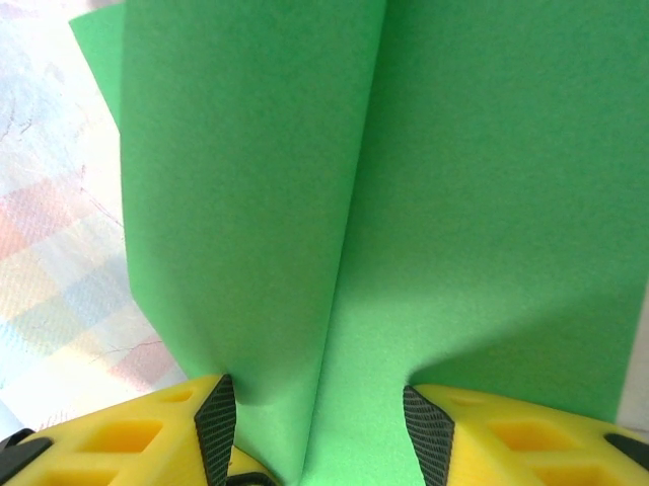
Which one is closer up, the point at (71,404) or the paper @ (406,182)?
the paper @ (406,182)
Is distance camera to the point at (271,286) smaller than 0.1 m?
yes
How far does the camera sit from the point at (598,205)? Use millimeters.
53 mm
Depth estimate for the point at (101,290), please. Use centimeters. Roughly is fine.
16 cm
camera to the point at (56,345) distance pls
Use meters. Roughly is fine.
0.24 m
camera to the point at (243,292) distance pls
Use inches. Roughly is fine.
3 in
